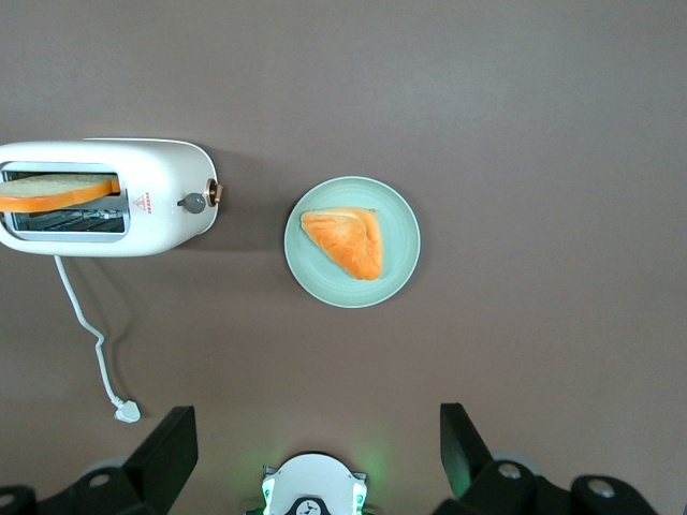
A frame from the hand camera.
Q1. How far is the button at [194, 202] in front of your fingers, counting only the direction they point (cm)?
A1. About 32.9 cm.

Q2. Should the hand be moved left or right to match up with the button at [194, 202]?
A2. Left, that's it.

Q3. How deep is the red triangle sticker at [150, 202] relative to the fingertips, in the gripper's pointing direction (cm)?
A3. 31.0 cm forward.

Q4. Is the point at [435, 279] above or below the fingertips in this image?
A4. In the image, the point at [435, 279] is above the fingertips.

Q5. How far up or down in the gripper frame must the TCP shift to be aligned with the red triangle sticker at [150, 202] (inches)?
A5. The gripper's vertical error to the red triangle sticker at [150, 202], expressed in its own frame, is 3.0 in up.

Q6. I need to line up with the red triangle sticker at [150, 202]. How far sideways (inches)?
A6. 8.2 in left to line up with the red triangle sticker at [150, 202].

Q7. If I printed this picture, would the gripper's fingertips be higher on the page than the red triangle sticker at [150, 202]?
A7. No.

